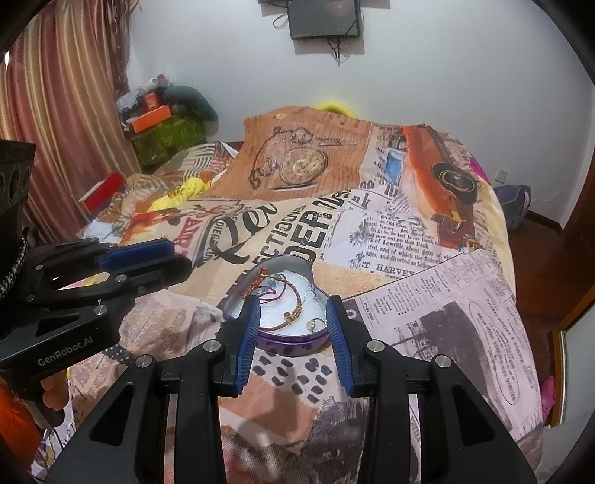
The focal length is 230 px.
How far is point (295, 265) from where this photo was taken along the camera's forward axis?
0.24 m

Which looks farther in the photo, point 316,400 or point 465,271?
point 465,271

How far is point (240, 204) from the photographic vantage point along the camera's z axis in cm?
52.6

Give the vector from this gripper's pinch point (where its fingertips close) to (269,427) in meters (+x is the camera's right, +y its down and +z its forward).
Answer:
(-0.017, 0.099, 0.002)

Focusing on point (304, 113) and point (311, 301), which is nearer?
point (311, 301)

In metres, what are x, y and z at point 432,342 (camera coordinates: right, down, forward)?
(0.137, 0.093, 0.176)

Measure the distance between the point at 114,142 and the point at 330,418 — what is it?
6.654 feet

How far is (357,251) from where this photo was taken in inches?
11.00

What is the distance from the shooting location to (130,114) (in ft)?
3.94

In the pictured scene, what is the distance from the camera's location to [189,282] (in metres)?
0.27

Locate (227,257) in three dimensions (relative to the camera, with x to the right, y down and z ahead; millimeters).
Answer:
(-81, 15, 290)

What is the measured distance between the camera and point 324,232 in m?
0.31

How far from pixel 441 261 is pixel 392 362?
0.788 ft

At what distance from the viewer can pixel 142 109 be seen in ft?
3.69

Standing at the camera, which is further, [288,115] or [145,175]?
[145,175]

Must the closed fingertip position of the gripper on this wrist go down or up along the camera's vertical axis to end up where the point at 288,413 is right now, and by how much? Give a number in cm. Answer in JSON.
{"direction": "down", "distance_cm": 9.4}

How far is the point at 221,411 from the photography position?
0.14m

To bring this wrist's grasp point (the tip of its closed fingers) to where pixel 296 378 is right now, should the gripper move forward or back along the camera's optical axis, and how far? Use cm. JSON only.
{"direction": "forward", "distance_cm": 4.7}

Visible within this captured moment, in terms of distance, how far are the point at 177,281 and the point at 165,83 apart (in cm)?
179.2

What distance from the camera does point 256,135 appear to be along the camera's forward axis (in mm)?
642

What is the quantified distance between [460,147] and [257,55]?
129.0 cm

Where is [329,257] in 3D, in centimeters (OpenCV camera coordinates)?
(4.8, 1.4, 28.0)

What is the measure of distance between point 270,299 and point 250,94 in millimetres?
1554

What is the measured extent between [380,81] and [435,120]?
15.47 inches

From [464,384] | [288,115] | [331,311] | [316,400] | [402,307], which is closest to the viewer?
[464,384]

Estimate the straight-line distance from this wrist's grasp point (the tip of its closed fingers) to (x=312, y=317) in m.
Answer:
0.08

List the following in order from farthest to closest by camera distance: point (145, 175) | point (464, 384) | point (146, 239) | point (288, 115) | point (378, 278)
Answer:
point (145, 175) → point (288, 115) → point (146, 239) → point (378, 278) → point (464, 384)
